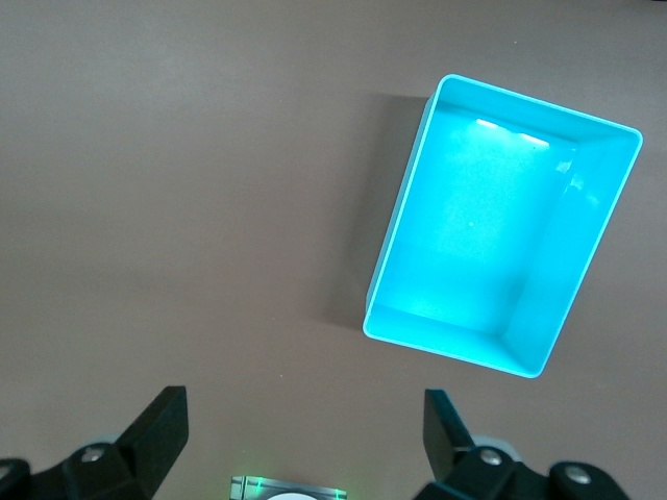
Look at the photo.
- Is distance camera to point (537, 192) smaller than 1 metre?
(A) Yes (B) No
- (A)
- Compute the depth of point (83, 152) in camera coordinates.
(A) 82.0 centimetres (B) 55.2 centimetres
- (B)
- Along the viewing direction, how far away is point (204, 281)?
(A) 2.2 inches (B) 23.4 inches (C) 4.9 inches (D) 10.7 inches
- (B)
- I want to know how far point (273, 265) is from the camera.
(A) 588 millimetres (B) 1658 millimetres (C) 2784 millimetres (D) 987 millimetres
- (A)
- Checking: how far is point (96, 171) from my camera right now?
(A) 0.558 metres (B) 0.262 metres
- (A)
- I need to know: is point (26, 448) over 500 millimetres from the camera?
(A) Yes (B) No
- (A)
